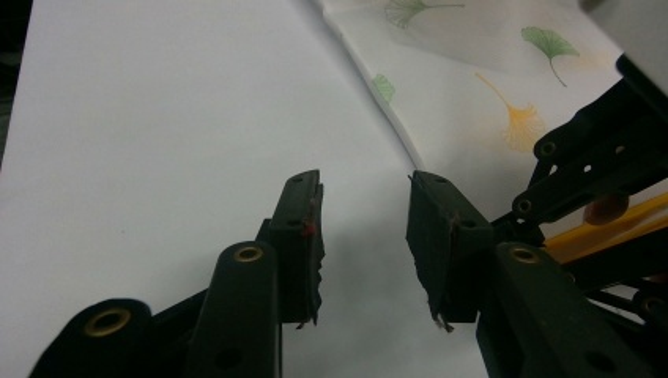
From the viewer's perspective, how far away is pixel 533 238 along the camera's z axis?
0.440 feet

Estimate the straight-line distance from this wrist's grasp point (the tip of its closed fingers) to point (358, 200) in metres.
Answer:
0.076

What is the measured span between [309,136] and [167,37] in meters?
0.153

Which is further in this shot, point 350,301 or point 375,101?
point 375,101

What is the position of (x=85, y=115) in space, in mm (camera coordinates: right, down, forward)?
(-154, -46, 210)

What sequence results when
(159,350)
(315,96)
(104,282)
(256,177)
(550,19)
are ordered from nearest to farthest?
1. (159,350)
2. (104,282)
3. (256,177)
4. (315,96)
5. (550,19)

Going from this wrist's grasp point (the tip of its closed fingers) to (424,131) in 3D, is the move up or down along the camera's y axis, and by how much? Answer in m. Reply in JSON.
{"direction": "up", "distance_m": 0.038}

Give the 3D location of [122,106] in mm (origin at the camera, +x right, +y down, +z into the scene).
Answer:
(-136, -53, 217)

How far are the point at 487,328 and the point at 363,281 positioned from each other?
0.092m

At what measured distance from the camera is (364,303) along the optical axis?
0.509 feet

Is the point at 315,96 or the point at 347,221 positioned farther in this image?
the point at 315,96

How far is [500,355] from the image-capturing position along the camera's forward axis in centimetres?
6.6

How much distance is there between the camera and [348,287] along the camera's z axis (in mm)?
159

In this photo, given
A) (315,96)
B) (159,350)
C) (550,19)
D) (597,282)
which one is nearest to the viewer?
(159,350)

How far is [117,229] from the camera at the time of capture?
6.62 inches

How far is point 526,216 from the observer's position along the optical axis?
5.20 inches

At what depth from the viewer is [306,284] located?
7.9cm

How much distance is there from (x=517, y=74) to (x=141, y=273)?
0.273 m

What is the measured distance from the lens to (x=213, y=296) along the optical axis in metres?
0.060

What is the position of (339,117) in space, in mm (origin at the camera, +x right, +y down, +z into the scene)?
(3, -47, 225)

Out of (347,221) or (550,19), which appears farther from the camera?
(550,19)

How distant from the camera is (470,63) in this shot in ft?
0.836

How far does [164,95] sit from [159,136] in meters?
0.038

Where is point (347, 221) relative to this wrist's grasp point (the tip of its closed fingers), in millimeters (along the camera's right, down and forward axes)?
(-3, 15, 68)

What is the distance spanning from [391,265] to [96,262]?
0.139m

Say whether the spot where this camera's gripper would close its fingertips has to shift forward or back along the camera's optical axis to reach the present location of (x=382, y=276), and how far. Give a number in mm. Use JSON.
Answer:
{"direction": "forward", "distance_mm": 52}

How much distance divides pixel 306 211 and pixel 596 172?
10.2cm
